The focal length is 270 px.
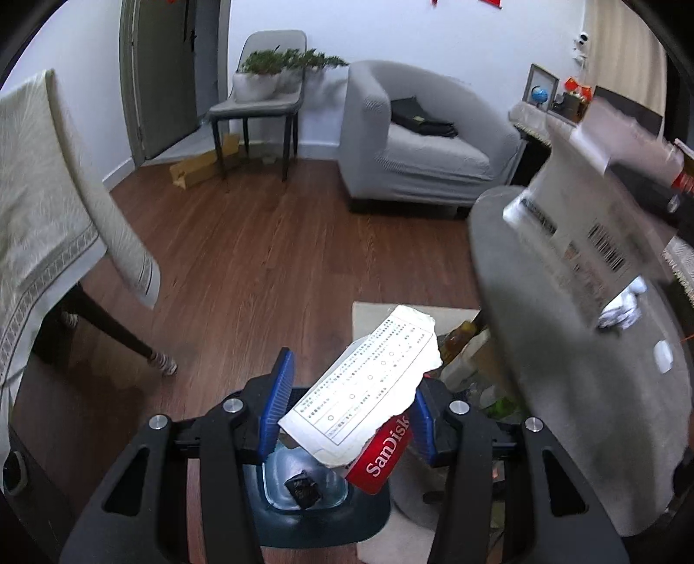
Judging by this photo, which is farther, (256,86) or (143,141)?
(143,141)

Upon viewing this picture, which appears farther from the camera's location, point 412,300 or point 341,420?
point 412,300

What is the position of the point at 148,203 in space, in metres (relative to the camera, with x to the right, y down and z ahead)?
(-1.052, -0.452, 1.095)

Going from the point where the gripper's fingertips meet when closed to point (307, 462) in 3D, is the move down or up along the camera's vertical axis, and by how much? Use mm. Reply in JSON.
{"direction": "down", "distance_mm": 345}

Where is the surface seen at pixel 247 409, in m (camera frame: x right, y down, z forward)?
(-0.031, 0.039, 0.074)

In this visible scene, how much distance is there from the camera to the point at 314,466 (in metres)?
0.479

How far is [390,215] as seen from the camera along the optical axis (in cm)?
114.4

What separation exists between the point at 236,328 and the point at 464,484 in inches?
29.05

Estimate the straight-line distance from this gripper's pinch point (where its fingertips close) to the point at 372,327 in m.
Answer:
0.631

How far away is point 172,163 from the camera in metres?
1.417

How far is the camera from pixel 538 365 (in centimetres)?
12.3

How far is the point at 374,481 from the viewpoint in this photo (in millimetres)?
87

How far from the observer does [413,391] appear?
0.087 meters

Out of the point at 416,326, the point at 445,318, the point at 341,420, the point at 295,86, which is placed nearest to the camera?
the point at 341,420

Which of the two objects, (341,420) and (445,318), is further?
(445,318)

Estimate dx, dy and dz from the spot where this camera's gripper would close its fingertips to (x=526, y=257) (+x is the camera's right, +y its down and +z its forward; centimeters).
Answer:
(16.0, -6.1, 6.2)

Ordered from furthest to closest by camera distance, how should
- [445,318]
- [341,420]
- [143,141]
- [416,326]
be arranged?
[143,141], [445,318], [416,326], [341,420]

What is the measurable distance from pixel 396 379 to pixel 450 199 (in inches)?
43.91

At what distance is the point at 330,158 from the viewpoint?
149.8 cm

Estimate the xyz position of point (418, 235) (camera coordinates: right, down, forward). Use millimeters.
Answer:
(307, -215, 1070)

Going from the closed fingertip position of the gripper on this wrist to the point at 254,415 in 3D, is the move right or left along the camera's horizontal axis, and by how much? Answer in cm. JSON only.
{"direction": "left", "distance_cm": 2.8}

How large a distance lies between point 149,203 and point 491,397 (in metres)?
1.600

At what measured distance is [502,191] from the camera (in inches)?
11.23

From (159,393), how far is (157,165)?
1.708 metres

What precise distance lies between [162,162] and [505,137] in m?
2.148

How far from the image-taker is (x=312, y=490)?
0.431 meters

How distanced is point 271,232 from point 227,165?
2.278 ft
